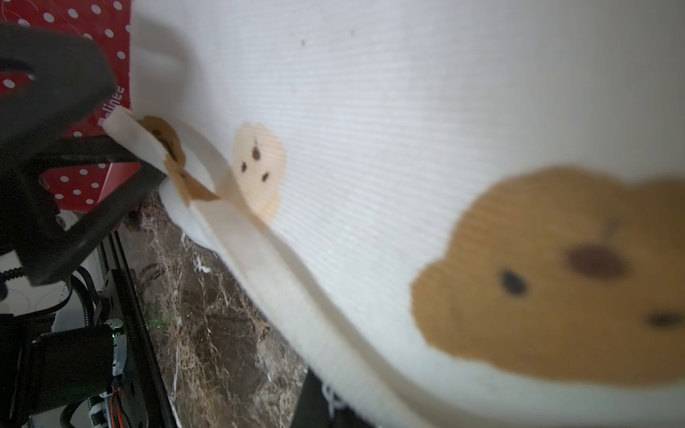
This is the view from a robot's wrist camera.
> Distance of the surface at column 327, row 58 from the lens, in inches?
2.4
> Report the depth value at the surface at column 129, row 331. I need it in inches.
10.6
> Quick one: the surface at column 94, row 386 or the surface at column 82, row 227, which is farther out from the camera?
surface at column 94, row 386
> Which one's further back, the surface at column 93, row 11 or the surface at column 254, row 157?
surface at column 93, row 11
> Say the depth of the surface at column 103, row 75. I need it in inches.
2.9
